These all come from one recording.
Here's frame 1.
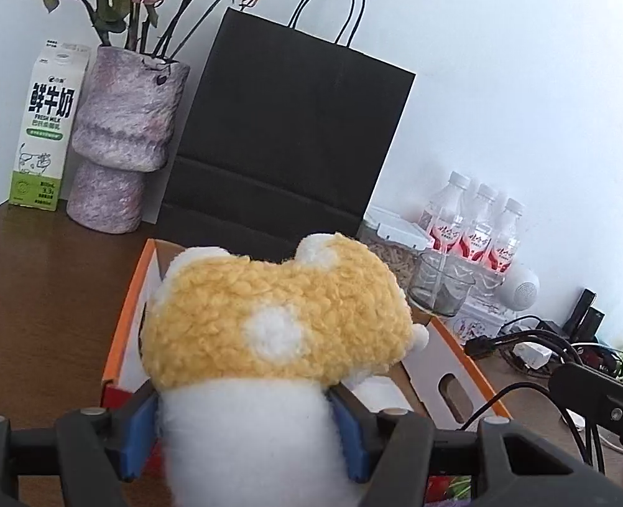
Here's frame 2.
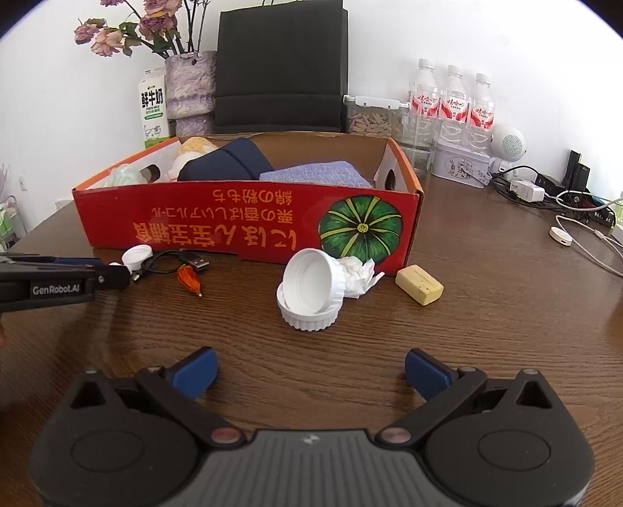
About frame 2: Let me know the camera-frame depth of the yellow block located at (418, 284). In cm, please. Roughly 19.9 cm
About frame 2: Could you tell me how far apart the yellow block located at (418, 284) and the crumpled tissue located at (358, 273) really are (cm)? Roughly 4.6 cm
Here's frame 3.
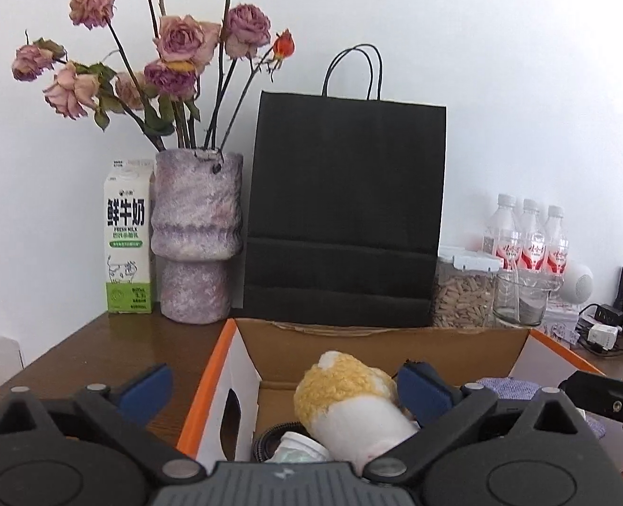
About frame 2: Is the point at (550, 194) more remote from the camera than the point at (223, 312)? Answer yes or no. Yes
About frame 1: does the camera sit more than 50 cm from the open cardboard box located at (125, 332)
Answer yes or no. No
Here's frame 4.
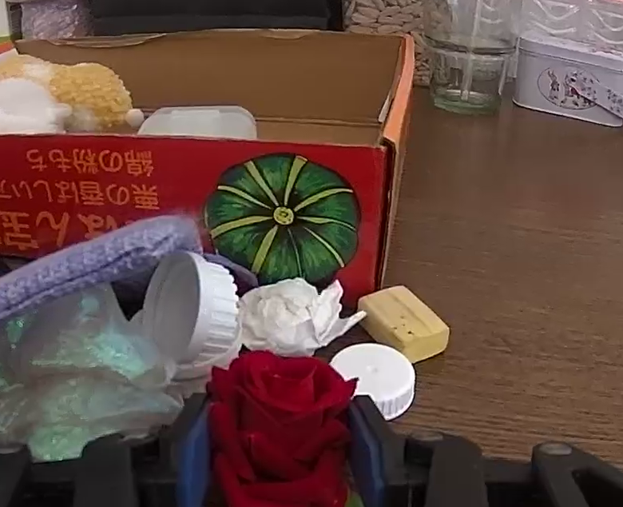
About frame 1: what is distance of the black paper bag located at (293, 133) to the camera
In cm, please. Roughly 56.9 cm
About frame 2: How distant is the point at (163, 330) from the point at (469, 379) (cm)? Roughly 17.6 cm
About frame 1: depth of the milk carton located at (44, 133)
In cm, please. Roughly 52.7 cm
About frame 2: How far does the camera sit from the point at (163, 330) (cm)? Roughly 17.3 cm
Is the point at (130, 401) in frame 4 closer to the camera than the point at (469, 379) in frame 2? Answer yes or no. No
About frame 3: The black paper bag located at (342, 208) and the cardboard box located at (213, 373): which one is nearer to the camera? The cardboard box
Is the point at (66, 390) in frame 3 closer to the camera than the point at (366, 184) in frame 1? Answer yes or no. Yes
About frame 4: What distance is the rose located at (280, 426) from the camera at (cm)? Roughly 11.9 cm
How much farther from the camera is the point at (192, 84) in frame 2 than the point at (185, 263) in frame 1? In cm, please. 31.5 cm
